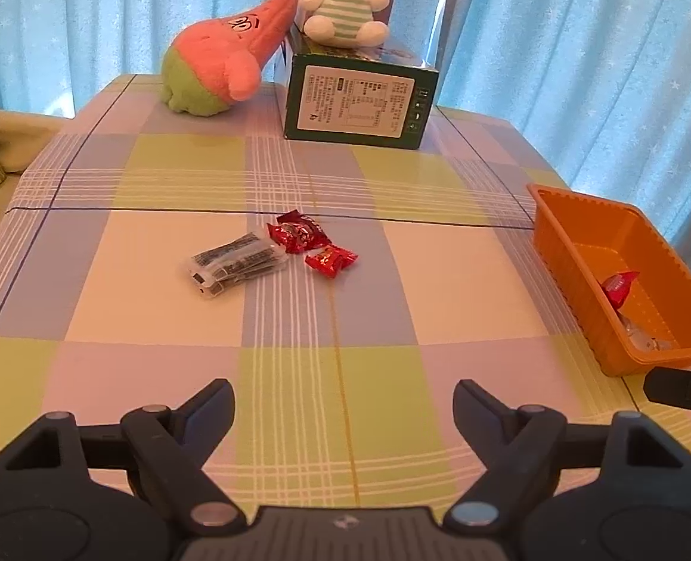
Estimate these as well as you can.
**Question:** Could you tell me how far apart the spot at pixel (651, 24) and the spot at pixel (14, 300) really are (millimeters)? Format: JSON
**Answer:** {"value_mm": 1164}

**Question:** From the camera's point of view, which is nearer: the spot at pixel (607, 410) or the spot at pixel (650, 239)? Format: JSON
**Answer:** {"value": "spot at pixel (607, 410)"}

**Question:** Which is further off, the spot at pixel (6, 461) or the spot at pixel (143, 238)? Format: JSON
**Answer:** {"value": "spot at pixel (143, 238)"}

